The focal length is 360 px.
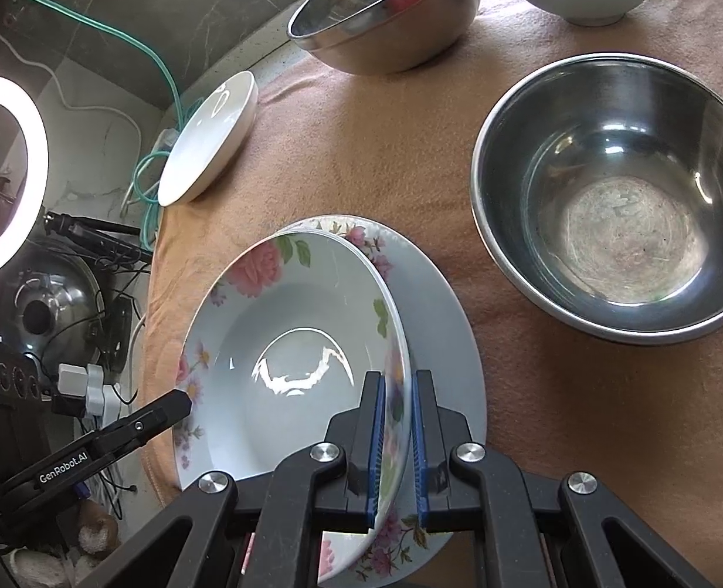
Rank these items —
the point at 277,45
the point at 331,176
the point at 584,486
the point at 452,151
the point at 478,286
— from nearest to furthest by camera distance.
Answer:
the point at 584,486 < the point at 478,286 < the point at 452,151 < the point at 331,176 < the point at 277,45

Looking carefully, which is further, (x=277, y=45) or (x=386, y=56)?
(x=277, y=45)

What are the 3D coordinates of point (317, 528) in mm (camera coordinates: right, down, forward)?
(-10, 49, 65)

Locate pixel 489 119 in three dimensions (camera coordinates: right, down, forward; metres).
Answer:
(0.046, -0.064, 0.116)

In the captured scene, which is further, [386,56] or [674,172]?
[386,56]

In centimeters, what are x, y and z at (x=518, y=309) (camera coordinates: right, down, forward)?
(6.8, 0.7, 14.7)

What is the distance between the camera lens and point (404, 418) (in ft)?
0.368

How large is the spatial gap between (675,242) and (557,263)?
54mm

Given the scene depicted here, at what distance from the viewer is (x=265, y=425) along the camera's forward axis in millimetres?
193

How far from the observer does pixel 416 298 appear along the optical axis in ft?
0.494

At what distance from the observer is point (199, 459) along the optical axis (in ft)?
0.640

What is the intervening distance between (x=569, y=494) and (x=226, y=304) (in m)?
0.203

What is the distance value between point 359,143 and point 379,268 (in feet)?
0.354

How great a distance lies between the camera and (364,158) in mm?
221

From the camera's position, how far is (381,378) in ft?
0.385

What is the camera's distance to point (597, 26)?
142 mm

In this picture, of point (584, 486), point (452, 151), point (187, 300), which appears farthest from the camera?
point (187, 300)

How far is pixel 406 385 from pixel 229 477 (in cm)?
6.4

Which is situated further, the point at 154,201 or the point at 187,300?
the point at 154,201

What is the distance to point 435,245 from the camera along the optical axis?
0.180m

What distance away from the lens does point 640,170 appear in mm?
112

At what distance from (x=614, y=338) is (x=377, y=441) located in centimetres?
6.8

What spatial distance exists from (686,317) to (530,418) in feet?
0.256
